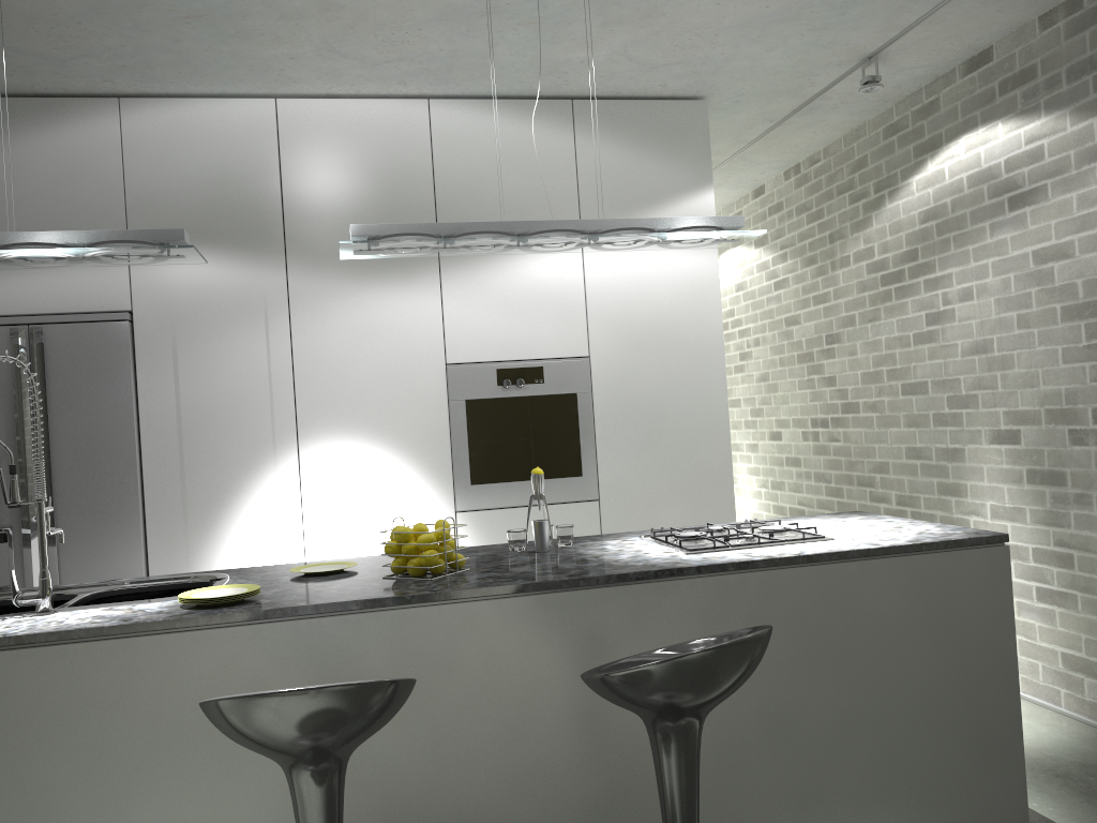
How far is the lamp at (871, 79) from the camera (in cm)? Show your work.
Endpoints: (871, 58), (871, 93)
Actual size ≈ 16.4 cm
Size in the image = 93 - 58 = 35 px
Focal length ≈ 950 px
Depth = focal length × actual size / size in the image = 950 × 16.4 / 35 = 445.1 cm
